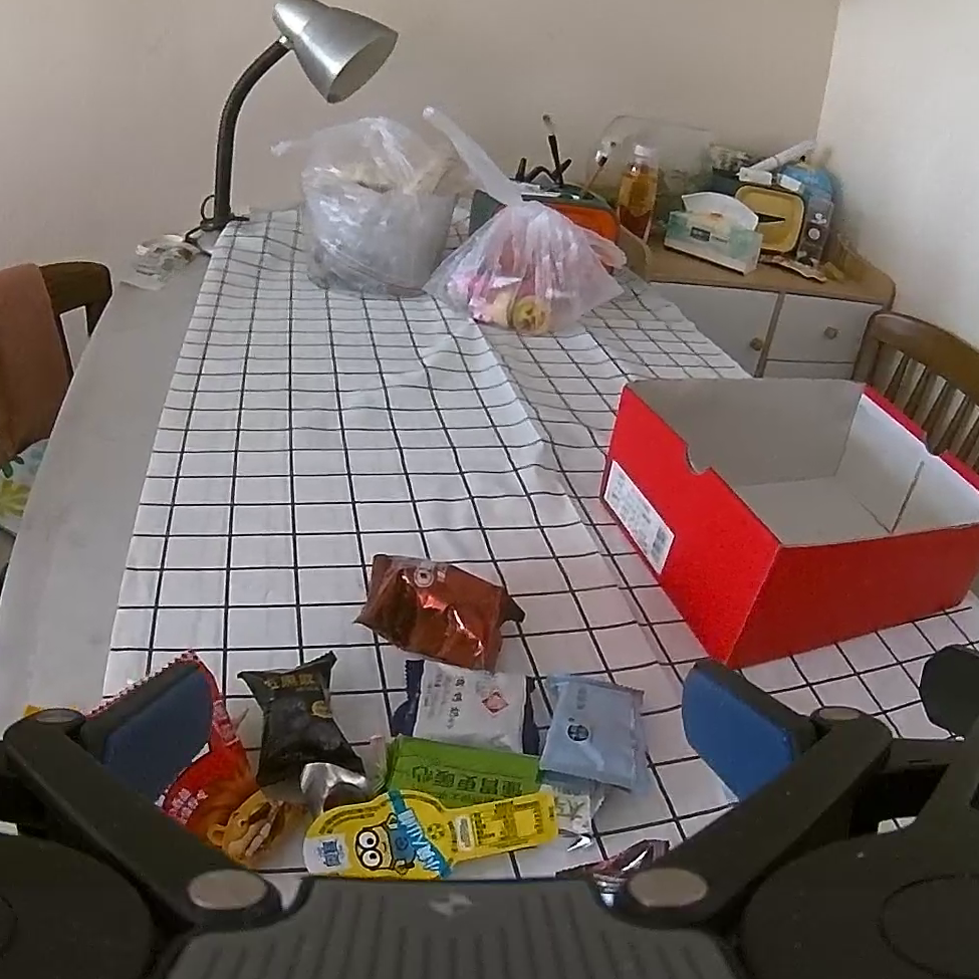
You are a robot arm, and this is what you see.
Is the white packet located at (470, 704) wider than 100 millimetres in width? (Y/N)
N
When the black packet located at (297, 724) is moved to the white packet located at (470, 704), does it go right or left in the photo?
right
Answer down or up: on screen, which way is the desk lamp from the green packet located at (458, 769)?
up
